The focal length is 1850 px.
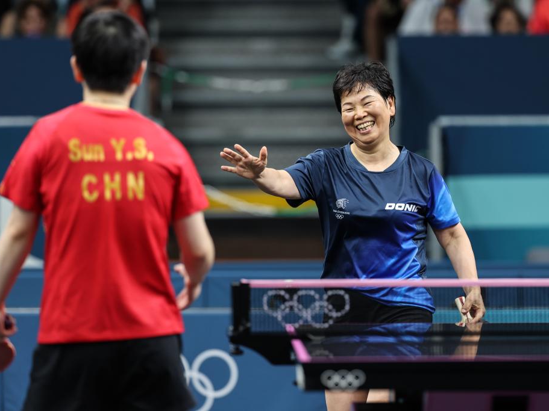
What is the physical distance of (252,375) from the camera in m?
9.98

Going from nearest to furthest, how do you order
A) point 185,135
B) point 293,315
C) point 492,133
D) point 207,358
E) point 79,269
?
point 79,269 < point 293,315 < point 207,358 < point 492,133 < point 185,135

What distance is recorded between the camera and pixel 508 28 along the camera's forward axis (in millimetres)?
16784

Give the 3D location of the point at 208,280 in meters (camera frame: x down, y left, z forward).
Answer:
(0.43, 0.38, 10.59)

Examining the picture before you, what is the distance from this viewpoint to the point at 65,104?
1401 centimetres

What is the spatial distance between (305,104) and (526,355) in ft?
43.3

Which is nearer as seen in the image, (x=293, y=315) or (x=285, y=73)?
(x=293, y=315)

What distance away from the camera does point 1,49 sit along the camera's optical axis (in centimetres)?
1420

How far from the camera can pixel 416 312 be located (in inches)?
277

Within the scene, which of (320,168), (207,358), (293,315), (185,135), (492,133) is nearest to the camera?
(293,315)

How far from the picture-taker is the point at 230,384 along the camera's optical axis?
32.6 feet

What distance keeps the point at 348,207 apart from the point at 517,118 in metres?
6.61

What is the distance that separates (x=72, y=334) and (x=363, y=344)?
1115 mm

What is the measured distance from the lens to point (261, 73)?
18797 mm

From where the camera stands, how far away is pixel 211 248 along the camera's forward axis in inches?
206

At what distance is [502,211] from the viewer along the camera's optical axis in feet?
42.2

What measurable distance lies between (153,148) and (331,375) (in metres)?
0.78

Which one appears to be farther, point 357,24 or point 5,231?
point 357,24

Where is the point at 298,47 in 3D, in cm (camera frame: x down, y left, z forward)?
(-165, -25, 1928)

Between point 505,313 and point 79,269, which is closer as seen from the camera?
point 79,269

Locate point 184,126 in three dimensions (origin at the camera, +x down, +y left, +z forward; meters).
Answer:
(-0.77, 0.88, 18.00)

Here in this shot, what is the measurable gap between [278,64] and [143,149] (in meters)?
13.9

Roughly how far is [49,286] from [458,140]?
8103 mm
